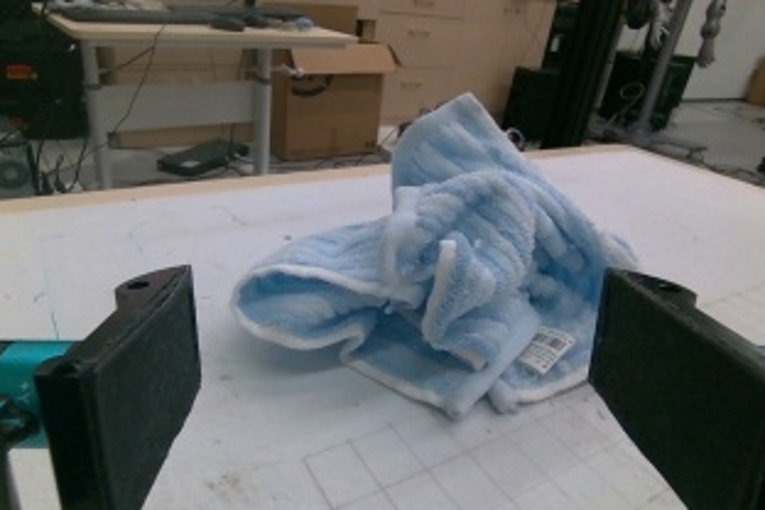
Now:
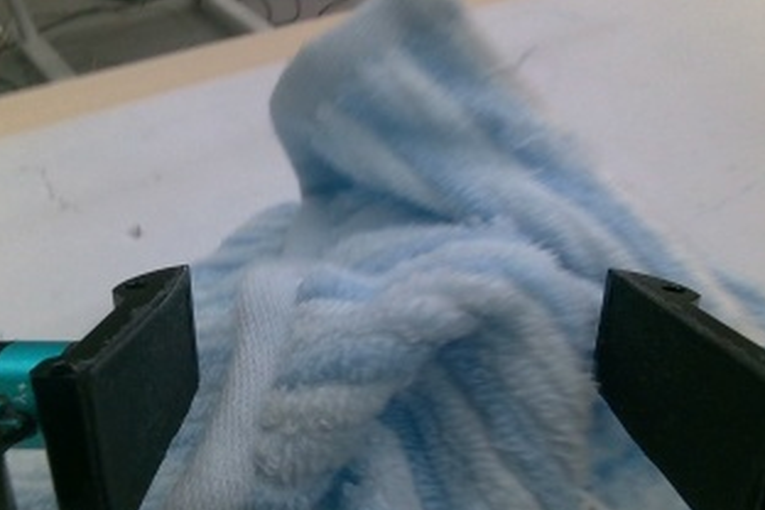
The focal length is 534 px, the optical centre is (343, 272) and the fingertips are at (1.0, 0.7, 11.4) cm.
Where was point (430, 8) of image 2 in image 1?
[470, 108]
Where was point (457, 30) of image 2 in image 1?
[480, 116]
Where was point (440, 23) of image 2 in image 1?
[473, 113]
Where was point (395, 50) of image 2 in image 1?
[455, 122]
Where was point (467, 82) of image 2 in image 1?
[484, 136]
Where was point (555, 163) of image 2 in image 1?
[523, 171]
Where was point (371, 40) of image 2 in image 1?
[445, 118]
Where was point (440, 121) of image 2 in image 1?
[473, 149]
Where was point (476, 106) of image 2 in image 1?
[489, 145]
